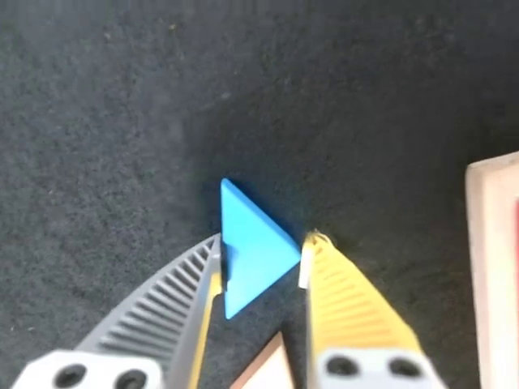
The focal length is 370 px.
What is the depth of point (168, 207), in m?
0.101
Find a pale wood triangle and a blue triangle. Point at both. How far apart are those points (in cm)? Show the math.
Pale wood triangle: pixel (266, 367), depth ≈ 12.1 cm
Blue triangle: pixel (250, 251), depth ≈ 10.8 cm
Difference across the image ≈ 4.0 cm
Depth difference = 12.1 - 10.8 = 1.3 cm
Straight-line distance = sqrt(difference across the image^2 + depth difference^2) = sqrt(4.0^2 + 1.3^2) = 4.2 cm
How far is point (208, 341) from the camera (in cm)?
12.0
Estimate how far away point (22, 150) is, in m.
0.096
